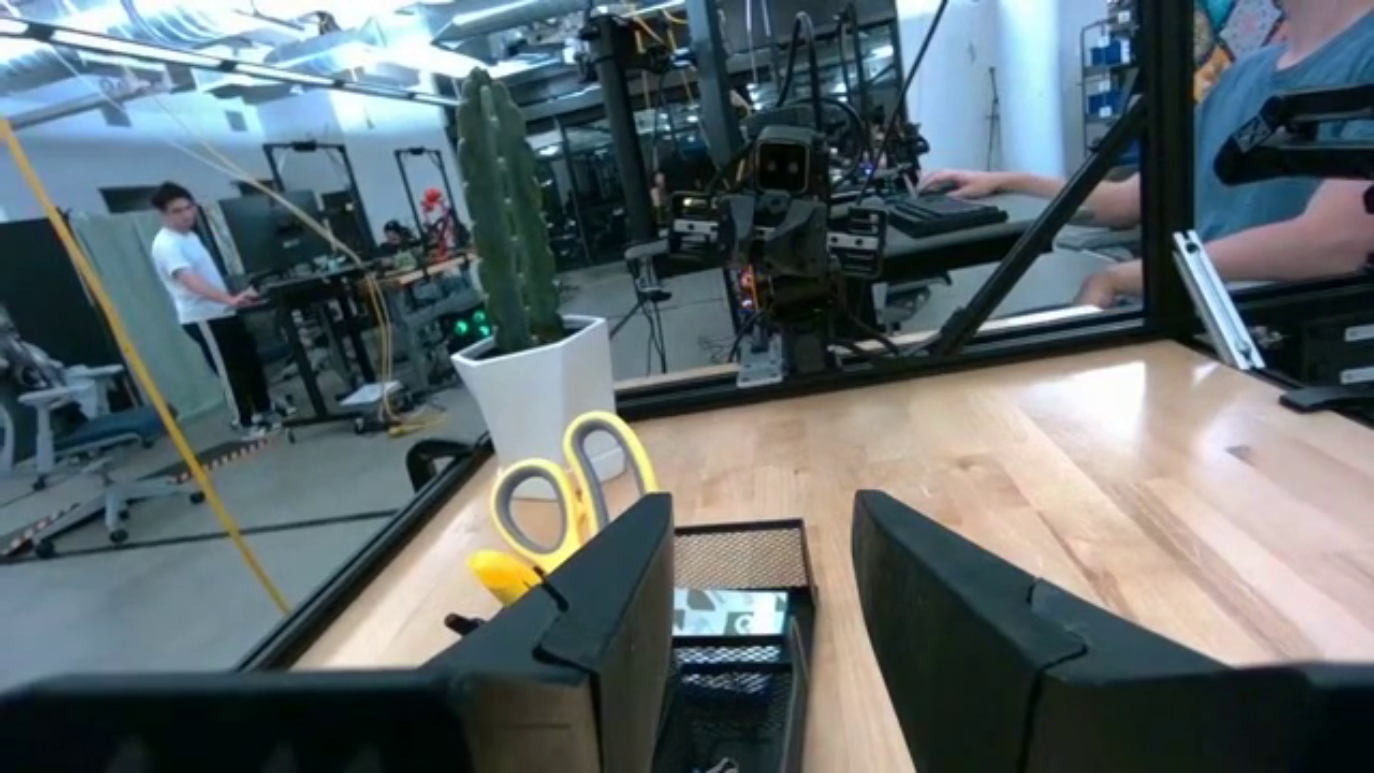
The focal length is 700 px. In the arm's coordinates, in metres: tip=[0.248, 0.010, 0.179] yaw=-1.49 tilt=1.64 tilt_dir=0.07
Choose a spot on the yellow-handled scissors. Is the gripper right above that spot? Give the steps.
Yellow-handled scissors: at (507, 578)
Spot straight below the gripper: below the image
Offset right in the image ≈ -0.098 m
Offset up in the image ≈ 0.135 m
Image right, in the arm's axes = (cos(yaw), sin(yaw)) = (cos(-1.49), sin(-1.49)) = (0.081, -0.997)
Image up, in the arm's axes = (-sin(yaw), cos(yaw)) = (0.997, 0.081)
Move = offset right × image right + offset up × image up = -0.098 × (0.081, -0.997) + 0.135 × (0.997, 0.081) = (0.127, 0.109) m
Target = tip + move = (0.248, 0.010) + (0.127, 0.109) = (0.375, 0.119) m
Distance to move = √(0.127² + 0.109²) = 0.167 m
Lined up (within 0.02 m)? 0.167 ≥ 0.02, so no
